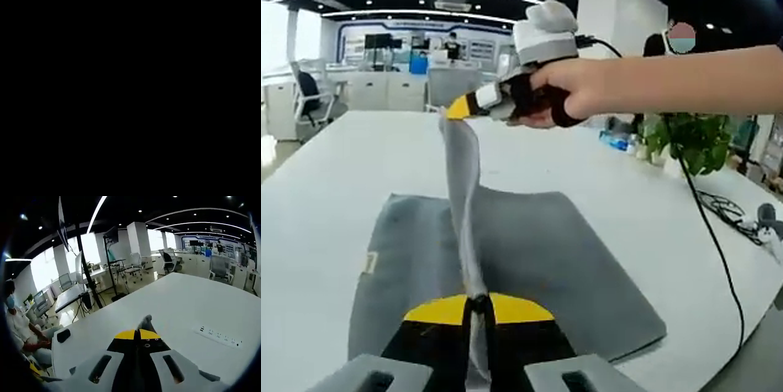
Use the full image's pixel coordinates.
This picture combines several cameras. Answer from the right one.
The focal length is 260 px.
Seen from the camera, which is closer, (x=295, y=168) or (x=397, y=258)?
(x=397, y=258)

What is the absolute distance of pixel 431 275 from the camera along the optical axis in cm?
29.6

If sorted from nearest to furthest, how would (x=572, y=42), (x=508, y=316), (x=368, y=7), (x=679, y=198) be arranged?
(x=508, y=316)
(x=572, y=42)
(x=679, y=198)
(x=368, y=7)

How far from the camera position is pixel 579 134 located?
1.156 meters

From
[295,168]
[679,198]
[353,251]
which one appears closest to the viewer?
[353,251]

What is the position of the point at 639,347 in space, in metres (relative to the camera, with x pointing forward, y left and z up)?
(0.247, -0.142, -0.178)

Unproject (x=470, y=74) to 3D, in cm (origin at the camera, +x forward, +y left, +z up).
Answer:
(242.0, 50.7, 122.7)

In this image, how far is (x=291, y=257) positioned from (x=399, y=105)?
2.544 meters

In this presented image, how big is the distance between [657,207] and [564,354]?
0.634 metres

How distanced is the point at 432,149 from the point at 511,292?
1.619 ft

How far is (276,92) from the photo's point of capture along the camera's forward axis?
6.150ft

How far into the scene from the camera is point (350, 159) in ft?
1.683

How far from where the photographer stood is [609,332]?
26.5cm

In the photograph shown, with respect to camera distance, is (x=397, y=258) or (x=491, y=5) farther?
(x=491, y=5)

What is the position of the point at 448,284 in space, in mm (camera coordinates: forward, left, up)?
(288, 85, -106)

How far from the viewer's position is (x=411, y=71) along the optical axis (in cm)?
299.5

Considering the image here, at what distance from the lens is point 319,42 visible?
4179mm

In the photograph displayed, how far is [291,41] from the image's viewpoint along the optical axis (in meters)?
3.201

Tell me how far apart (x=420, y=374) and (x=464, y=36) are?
656.7 centimetres

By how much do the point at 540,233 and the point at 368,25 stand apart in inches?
273.97

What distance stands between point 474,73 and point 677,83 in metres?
2.633

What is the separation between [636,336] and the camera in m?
0.262

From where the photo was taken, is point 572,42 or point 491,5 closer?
point 572,42
